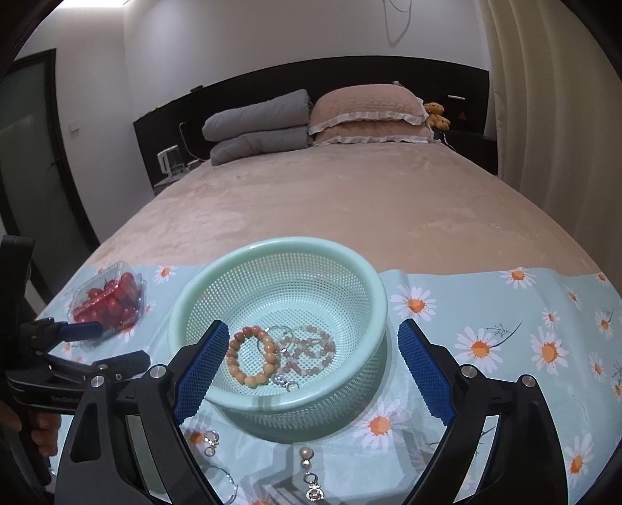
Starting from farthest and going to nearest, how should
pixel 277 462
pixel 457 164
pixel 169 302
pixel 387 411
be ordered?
pixel 457 164 → pixel 169 302 → pixel 387 411 → pixel 277 462

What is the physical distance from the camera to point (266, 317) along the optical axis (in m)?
0.29

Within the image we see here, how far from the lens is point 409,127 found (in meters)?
1.07

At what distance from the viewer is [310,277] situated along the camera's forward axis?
0.31 metres

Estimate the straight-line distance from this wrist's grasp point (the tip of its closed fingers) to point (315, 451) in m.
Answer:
0.14

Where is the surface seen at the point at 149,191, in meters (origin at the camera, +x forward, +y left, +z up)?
(1.904, 1.576, 0.660)

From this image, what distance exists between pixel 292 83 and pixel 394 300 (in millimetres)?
1647

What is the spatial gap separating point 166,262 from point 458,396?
512 millimetres

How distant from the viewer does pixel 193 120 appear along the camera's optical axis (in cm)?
152.4

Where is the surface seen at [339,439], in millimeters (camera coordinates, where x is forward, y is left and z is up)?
(168, -27, -162)

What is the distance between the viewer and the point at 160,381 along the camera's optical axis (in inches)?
2.51

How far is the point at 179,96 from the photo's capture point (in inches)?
56.33

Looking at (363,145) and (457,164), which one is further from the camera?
(363,145)

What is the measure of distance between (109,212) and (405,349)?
87.01 inches

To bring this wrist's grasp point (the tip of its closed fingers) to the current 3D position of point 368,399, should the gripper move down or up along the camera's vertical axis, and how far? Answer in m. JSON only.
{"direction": "down", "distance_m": 0.098}

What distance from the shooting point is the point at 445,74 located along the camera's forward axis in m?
1.11

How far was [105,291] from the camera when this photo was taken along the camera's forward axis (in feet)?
0.94

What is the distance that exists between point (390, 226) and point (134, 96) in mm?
2525

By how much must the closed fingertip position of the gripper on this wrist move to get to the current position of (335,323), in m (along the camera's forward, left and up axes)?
(0.144, -0.029, -0.040)

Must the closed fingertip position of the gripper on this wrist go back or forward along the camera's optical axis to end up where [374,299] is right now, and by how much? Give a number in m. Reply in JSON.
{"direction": "forward", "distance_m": 0.070}

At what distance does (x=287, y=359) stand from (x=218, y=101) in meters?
1.88

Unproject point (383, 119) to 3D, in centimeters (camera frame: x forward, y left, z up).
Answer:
(108.6, -39.7, 74.8)

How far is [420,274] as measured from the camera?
308 mm

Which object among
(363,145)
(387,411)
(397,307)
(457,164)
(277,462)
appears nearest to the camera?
(277,462)

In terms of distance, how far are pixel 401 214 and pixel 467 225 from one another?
5.51 inches

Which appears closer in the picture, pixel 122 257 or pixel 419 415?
pixel 419 415
